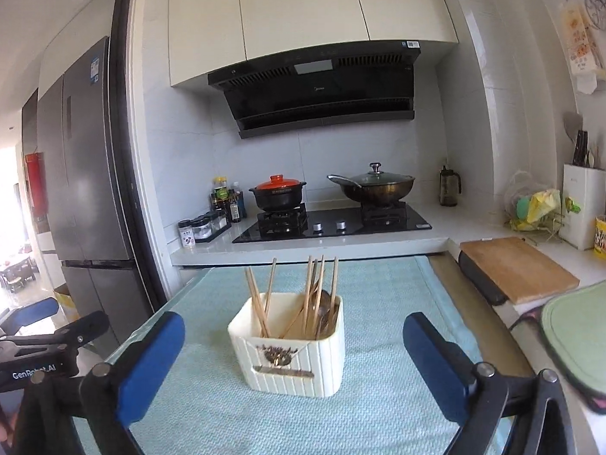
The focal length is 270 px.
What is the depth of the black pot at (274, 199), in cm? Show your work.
Physical size ≈ 20.4 cm
Opposite edges: (255, 199), (302, 192)
Apparent size = sqrt((302 - 255)^2 + (199 - 192)^2) = 48 px
Distance from the camera = focal length * physical size / apparent size = 270 * 20.4 / 48 = 114.8 cm
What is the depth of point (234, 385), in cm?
40.9
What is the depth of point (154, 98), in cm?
89.1
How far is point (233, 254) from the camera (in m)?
0.94
